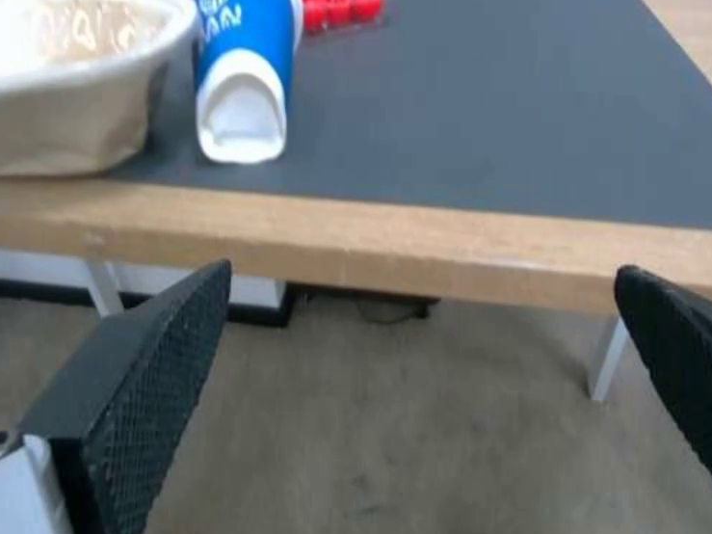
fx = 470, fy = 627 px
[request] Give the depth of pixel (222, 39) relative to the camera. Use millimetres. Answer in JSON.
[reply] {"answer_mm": 295}
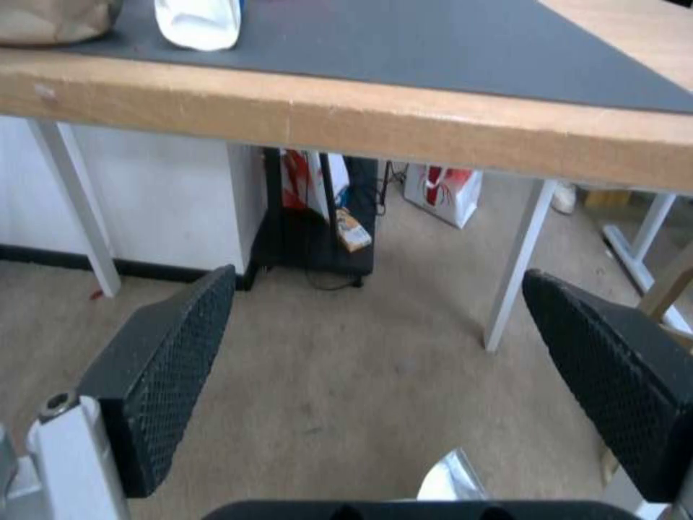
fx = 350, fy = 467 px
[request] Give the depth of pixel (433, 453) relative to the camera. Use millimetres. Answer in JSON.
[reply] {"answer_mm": 875}
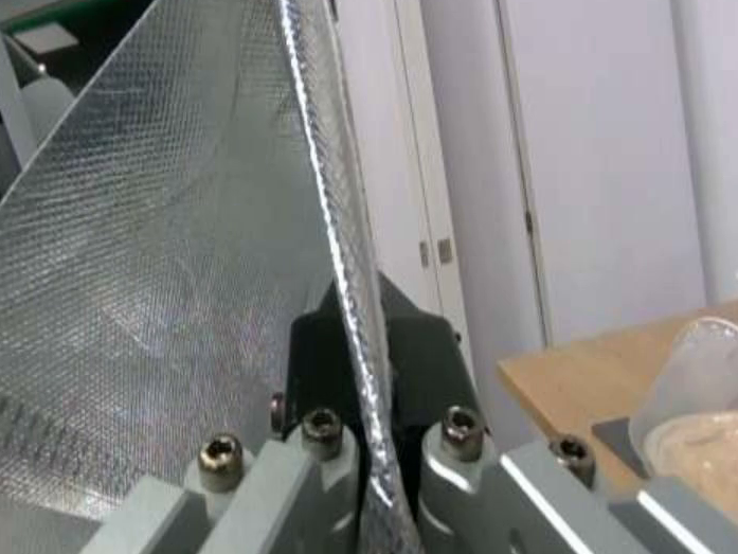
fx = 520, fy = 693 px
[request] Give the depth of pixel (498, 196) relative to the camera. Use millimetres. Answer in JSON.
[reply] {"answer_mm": 1292}
